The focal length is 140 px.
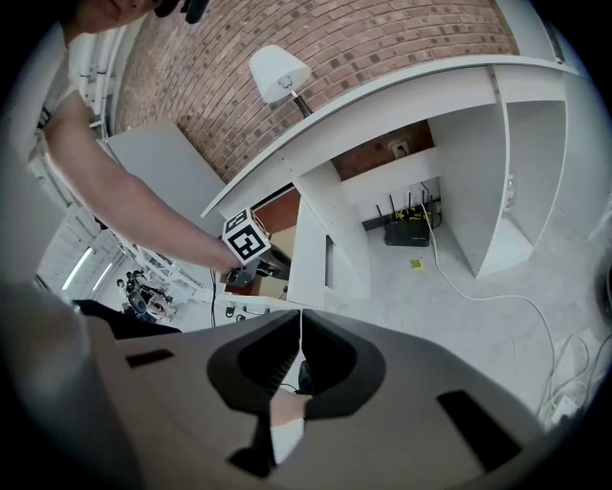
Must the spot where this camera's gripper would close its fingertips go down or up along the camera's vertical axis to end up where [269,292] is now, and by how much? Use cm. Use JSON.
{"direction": "down", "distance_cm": 11.5}

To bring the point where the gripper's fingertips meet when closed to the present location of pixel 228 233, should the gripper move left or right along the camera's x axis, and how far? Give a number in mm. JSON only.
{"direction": "left", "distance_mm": 114}

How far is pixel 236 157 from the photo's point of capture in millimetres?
886

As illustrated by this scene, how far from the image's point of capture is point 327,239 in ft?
1.52

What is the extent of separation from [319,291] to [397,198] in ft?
2.52

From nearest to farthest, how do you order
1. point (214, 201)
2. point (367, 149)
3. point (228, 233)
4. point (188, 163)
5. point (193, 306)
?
point (228, 233) → point (214, 201) → point (367, 149) → point (188, 163) → point (193, 306)

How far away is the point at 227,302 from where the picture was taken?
0.989 feet

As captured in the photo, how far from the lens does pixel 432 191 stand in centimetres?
64.2

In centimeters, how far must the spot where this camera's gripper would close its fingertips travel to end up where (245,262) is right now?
16.7

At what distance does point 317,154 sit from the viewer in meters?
0.29

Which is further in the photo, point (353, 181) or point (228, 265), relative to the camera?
point (353, 181)

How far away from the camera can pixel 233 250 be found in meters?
0.23

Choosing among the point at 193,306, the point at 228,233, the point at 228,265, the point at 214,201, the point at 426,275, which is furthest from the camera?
the point at 193,306

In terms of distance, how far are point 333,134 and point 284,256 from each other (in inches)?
11.45

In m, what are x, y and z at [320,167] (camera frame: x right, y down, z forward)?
(0.066, -0.286, 0.527)

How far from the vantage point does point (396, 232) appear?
2.647ft

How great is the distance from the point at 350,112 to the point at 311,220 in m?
0.27

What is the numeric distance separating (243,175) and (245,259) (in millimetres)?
187

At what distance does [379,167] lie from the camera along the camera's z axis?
24.49 inches

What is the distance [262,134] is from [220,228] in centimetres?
64.7

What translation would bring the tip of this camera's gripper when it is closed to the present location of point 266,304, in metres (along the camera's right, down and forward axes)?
(-0.055, 0.053, 0.119)

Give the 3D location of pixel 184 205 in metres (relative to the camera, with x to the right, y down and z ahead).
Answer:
(-0.699, -0.208, 0.698)

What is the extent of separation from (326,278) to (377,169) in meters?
0.60

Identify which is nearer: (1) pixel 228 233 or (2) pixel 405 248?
(1) pixel 228 233

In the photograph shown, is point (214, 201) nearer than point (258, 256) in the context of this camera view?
No

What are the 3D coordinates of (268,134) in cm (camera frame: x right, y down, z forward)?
(-21.2, -63.5, 74.5)

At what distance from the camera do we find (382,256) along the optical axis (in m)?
0.80
